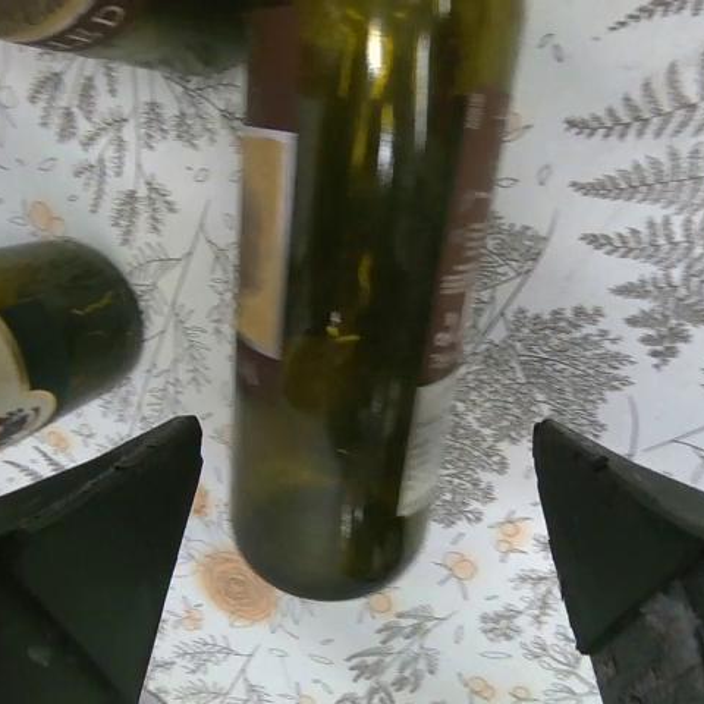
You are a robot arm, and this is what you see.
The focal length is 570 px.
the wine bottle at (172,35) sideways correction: left 0.053 metres
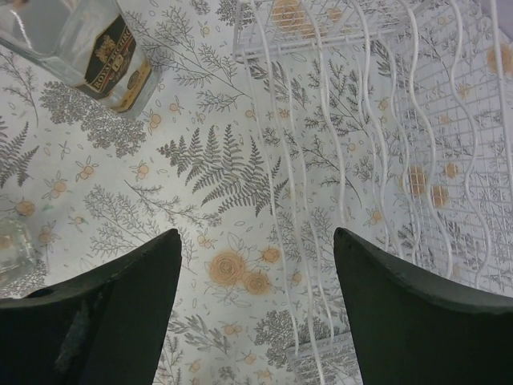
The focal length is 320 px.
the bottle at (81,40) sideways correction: left 0.104 metres
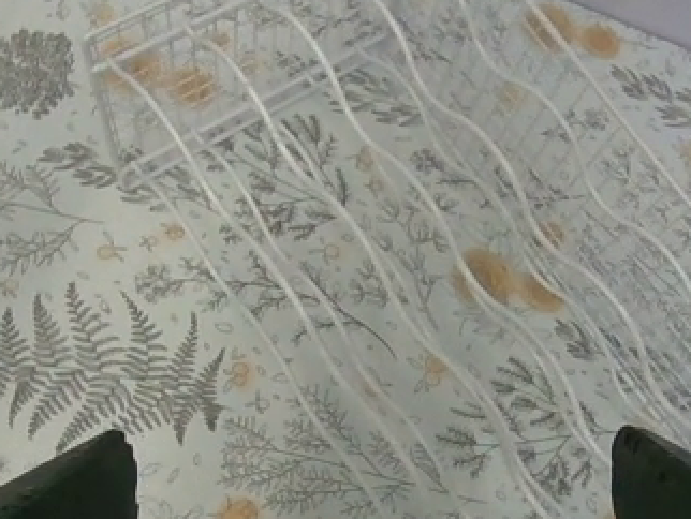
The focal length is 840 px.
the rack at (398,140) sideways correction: right 0.015 metres
